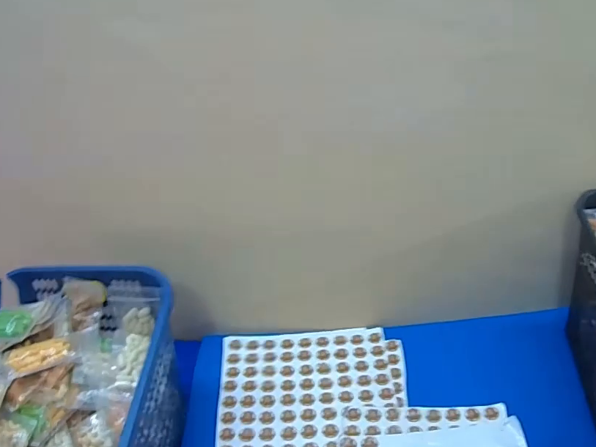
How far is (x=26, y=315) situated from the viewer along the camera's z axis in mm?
692

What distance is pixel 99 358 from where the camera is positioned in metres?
0.683

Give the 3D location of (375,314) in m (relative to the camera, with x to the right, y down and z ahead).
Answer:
(0.172, 0.203, 0.979)

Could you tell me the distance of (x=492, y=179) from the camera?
2.627ft

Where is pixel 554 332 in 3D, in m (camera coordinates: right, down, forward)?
(0.589, 0.251, 0.895)

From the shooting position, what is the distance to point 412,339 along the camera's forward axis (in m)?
0.956

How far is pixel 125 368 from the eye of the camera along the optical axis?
2.260 feet

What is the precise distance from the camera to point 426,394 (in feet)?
2.673

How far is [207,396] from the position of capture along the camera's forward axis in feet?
2.798

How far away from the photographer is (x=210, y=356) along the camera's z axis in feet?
3.106

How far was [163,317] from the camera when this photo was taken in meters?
0.680
